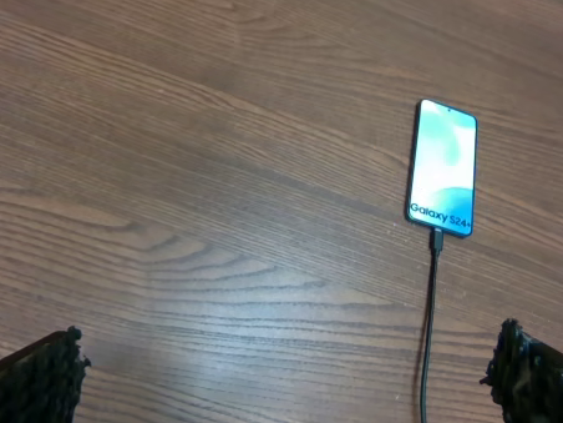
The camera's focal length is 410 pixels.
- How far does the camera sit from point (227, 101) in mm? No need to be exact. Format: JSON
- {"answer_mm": 419}
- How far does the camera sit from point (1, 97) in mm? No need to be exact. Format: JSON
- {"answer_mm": 362}
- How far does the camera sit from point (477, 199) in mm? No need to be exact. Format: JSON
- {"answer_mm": 455}
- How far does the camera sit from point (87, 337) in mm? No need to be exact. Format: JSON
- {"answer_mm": 314}
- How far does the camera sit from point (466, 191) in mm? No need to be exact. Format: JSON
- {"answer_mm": 444}
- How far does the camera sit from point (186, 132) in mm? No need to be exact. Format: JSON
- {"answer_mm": 395}
